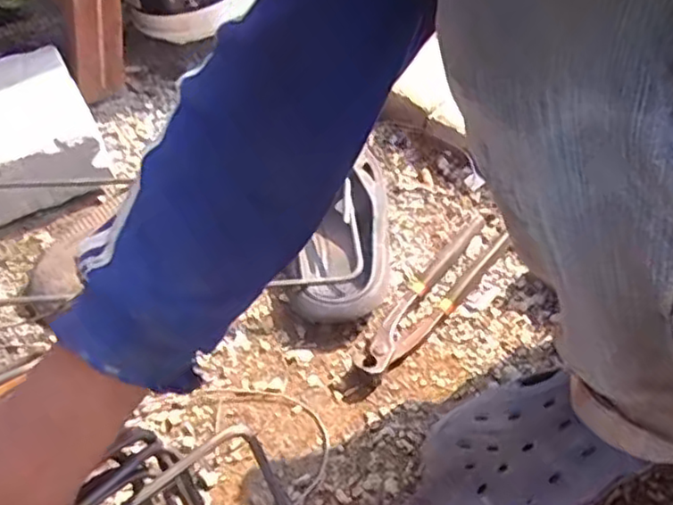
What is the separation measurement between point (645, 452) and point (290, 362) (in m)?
0.282

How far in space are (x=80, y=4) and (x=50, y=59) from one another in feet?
0.244

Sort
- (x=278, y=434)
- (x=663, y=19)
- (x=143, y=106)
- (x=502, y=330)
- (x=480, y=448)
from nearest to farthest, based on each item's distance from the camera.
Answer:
(x=663, y=19)
(x=480, y=448)
(x=278, y=434)
(x=502, y=330)
(x=143, y=106)

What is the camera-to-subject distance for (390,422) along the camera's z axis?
53.3cm

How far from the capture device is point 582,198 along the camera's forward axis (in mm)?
274

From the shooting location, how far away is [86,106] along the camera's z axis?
789mm

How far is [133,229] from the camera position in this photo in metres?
0.326

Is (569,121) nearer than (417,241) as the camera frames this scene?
Yes

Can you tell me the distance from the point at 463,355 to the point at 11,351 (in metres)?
0.392

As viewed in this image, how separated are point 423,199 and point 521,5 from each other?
1.715 feet

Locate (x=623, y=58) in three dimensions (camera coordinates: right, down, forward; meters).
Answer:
(0.089, -0.061, 0.209)

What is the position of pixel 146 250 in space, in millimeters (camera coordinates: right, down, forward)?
(-91, -1, 319)

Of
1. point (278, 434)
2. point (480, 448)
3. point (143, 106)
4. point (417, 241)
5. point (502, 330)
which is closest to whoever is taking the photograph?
point (480, 448)

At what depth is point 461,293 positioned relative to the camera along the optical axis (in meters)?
0.618

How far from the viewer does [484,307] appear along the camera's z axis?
0.614 metres

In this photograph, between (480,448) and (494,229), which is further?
(494,229)

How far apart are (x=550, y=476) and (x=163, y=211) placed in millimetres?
300

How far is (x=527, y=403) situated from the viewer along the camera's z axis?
1.582 ft

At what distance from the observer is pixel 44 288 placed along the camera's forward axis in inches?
23.47

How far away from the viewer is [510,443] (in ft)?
1.503

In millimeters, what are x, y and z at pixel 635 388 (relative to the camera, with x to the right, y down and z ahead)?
(179, 82, 401)

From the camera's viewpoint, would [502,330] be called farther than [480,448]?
Yes

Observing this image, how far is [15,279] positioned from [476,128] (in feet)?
1.701
